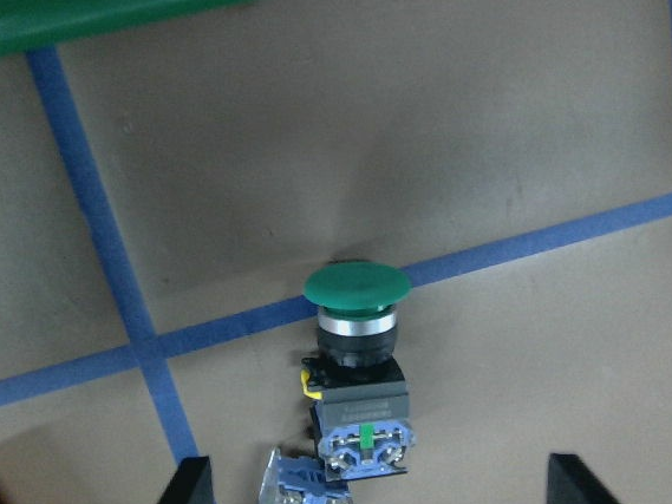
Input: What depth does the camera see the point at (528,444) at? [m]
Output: I'd estimate 0.247 metres.
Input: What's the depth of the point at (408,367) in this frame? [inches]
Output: 9.1 inches from the camera.
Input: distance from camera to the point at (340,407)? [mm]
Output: Estimated at 197 millimetres.
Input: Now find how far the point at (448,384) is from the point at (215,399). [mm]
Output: They're about 98 millimetres apart.
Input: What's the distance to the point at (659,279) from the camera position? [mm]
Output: Somewhere near 241 millimetres.
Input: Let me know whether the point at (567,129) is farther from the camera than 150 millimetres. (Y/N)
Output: Y
